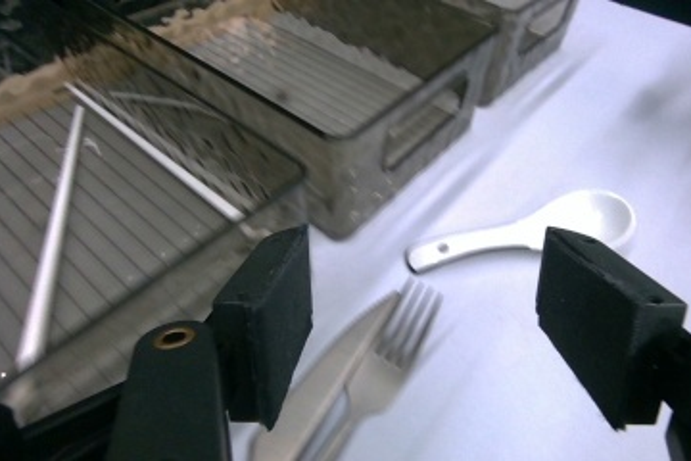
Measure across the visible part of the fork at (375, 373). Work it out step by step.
Physical size: about 2.2 cm
Edges: (360, 364), (399, 388)
Size in pixels = sqrt((399 - 360)^2 + (388 - 364)^2) = 46 px
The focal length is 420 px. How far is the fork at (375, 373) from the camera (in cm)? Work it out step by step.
Depth = focal length * physical size / size in pixels = 420 * 2.2 / 46 = 20.1 cm
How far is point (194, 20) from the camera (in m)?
0.358
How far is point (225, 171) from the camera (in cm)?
22.3
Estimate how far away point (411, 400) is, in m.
0.191
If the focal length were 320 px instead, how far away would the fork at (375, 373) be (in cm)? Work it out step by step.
Depth = focal length * physical size / size in pixels = 320 * 2.2 / 46 = 15.3 cm
